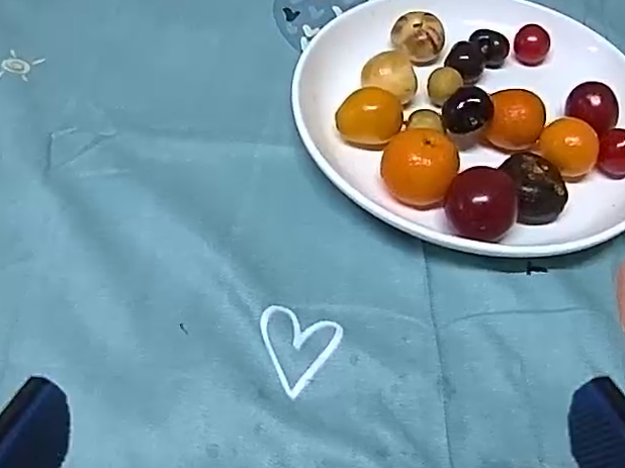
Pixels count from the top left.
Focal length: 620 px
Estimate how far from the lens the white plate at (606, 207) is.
35.6 cm.
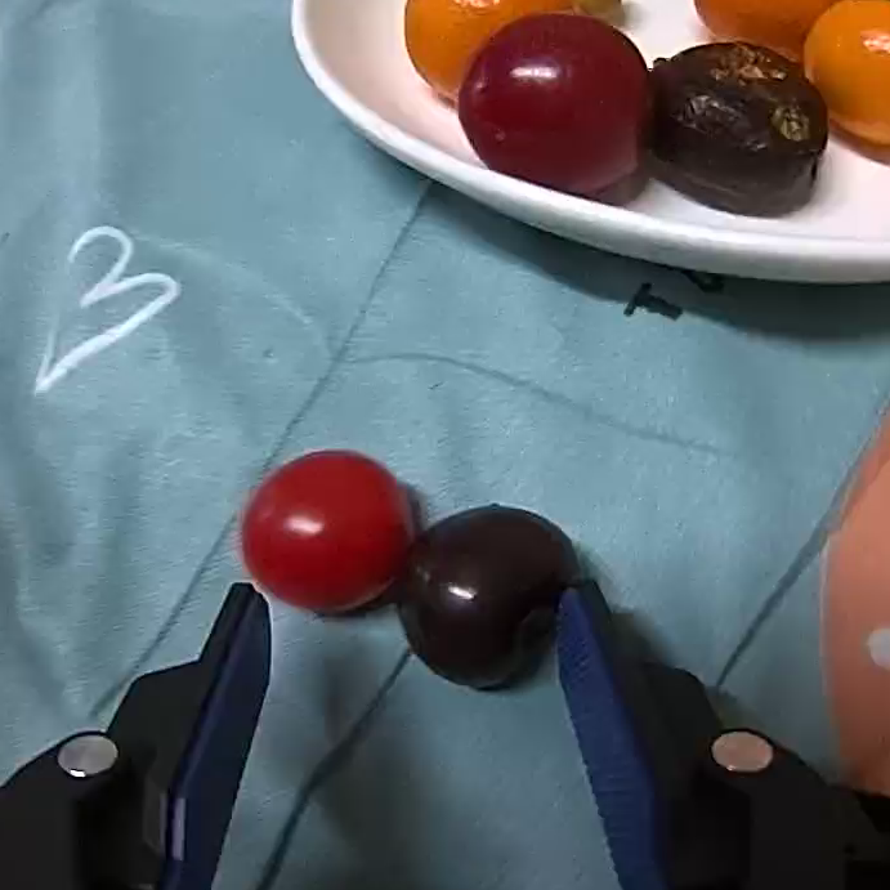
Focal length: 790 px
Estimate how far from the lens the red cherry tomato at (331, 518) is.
13.1 cm.
